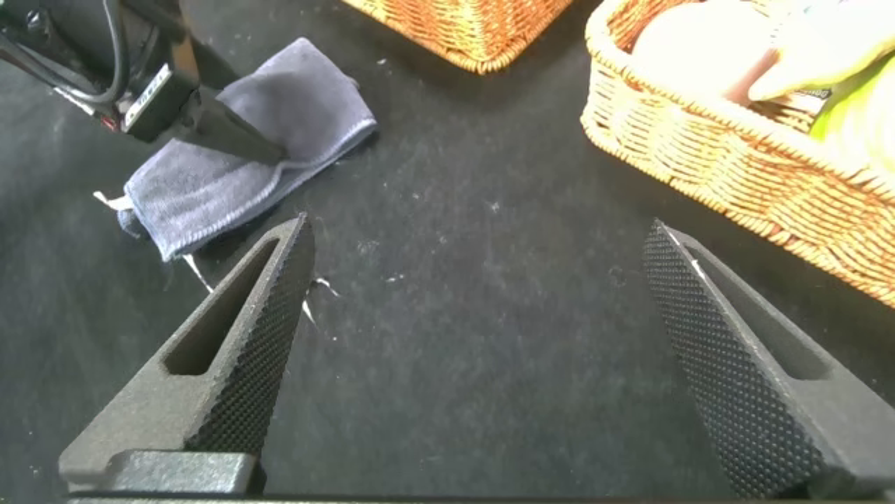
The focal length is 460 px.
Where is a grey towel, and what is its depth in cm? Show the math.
Location: (197, 189)
Opposite edges: (141, 223), (347, 77)
Span in the image = sqrt((347 - 141)**2 + (223 - 77)**2) = 252 px
True span ~ 17.0 cm
Depth = focal length * true span / span in the image = 460 * 17.0 / 252 = 31.0 cm
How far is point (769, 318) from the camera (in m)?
0.083
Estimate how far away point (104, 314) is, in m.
0.307
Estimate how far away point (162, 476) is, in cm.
6.3
